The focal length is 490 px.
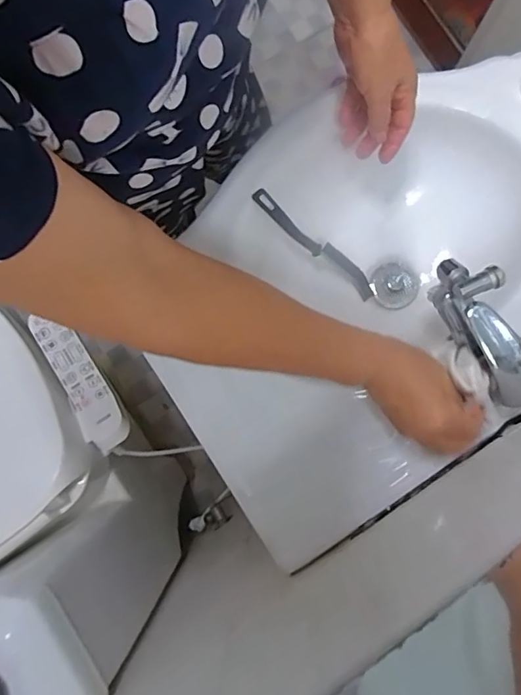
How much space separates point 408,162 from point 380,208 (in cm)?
6.7

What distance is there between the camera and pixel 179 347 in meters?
0.329

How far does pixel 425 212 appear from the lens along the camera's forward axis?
1.961 feet

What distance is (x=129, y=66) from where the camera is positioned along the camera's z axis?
0.770 feet

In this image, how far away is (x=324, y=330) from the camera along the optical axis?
0.397 metres

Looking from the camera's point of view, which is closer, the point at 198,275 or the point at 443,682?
the point at 198,275

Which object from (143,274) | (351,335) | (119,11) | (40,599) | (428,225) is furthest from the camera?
(428,225)

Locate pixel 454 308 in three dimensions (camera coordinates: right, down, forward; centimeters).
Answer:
(19.3, -4.2, 46.0)

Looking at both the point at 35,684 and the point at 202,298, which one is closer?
the point at 202,298

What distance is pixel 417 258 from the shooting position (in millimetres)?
613

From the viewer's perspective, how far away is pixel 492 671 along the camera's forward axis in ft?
1.740

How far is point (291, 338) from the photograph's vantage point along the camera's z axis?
382 mm

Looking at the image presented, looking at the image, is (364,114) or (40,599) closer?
(364,114)

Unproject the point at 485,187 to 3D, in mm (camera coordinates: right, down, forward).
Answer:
(277, -198, 549)

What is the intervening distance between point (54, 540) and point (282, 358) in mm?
502

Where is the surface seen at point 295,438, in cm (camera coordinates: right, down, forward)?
(4.3, 9.7, 56.3)

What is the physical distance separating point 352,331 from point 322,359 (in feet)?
0.129

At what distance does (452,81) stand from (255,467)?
19.31 inches

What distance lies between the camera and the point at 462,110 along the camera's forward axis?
0.525m

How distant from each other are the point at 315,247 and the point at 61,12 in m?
0.396

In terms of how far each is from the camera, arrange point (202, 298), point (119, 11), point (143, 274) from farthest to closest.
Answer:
point (202, 298)
point (143, 274)
point (119, 11)

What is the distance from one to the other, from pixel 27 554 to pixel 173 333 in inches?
19.85

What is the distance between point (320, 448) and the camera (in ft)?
1.858
